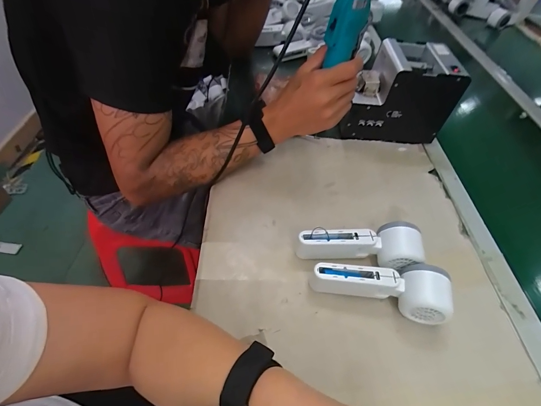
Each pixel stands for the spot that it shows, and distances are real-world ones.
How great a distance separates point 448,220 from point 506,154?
105.5 cm

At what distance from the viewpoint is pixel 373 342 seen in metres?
0.34

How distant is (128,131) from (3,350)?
0.28m

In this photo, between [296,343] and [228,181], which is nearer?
[296,343]

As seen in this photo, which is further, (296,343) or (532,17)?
(532,17)

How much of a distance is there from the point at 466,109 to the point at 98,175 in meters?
1.45

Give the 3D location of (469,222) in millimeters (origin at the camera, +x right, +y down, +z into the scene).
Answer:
(315, 31, 462)

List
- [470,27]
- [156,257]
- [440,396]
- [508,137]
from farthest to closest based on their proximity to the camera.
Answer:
[508,137] → [470,27] → [156,257] → [440,396]

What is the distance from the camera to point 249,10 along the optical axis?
1.985ft

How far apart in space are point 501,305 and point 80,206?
1.49 metres

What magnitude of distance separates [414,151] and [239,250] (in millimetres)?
392

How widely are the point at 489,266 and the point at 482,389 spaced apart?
6.69 inches

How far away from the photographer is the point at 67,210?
1.29 meters

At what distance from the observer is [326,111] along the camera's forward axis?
1.353 ft

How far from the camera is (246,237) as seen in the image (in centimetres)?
41.1

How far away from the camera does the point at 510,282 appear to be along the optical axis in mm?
406

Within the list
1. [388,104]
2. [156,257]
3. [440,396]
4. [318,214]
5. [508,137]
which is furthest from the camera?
[508,137]

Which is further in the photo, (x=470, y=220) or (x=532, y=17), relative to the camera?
(x=532, y=17)

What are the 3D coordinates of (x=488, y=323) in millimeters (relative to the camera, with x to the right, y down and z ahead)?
(279, 154, 373)

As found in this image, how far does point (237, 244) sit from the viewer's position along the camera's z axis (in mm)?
403

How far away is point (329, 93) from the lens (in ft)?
1.29

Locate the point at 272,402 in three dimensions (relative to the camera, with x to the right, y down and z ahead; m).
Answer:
(0.001, 0.144, 0.211)

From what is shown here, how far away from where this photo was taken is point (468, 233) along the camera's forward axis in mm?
449
